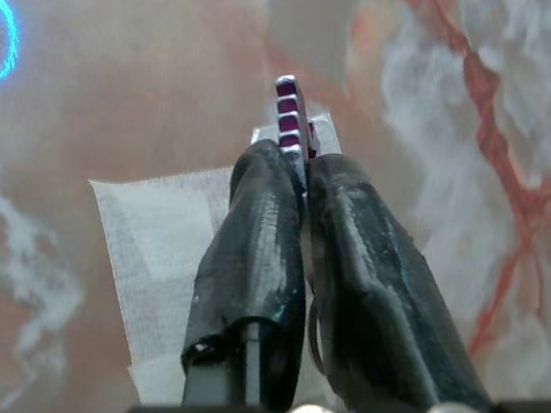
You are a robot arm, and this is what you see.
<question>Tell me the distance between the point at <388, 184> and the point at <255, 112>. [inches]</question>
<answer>2.2</answer>
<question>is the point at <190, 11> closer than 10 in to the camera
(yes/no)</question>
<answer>Yes</answer>
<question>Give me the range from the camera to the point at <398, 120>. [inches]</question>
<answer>5.7</answer>
